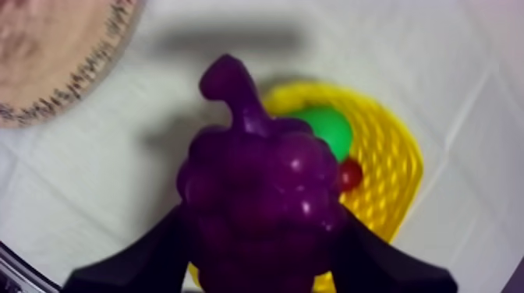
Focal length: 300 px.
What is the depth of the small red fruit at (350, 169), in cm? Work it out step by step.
Actual size ≈ 3.4 cm
Edge pixels: (350, 158), (351, 189)
Size in pixels = √((351 - 350)² + (189 - 158)²) = 31 px
Depth = focal length · actual size / size in pixels = 300 · 3.4 / 31 = 32.9 cm
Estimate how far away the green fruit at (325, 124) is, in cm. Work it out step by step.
Actual size ≈ 5.6 cm
Edge pixels: (308, 108), (350, 147)
Size in pixels = √((350 - 308)² + (147 - 108)²) = 57 px
Depth = focal length · actual size / size in pixels = 300 · 5.6 / 57 = 29.5 cm
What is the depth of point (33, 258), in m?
0.284
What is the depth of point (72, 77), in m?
0.262
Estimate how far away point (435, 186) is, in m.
0.393
